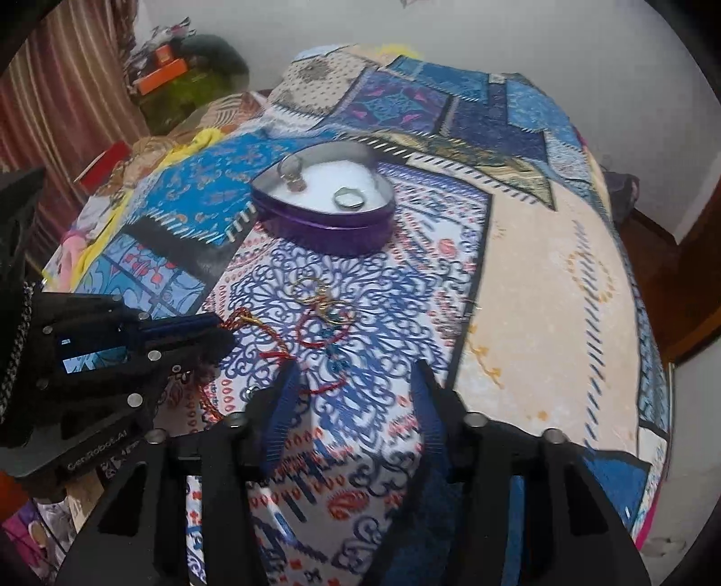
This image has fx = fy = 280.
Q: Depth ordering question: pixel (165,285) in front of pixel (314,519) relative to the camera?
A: No.
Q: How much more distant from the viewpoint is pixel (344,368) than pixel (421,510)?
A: 4.7 centimetres.
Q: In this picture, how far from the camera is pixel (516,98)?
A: 43.5 centimetres.
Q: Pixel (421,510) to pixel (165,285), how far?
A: 21.2 centimetres.
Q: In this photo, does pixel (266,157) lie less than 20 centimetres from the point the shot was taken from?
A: No.
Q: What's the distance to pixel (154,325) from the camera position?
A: 12.0 centimetres.
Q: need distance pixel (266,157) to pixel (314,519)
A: 33.0 centimetres.
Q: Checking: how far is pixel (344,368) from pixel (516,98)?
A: 69.6 centimetres.
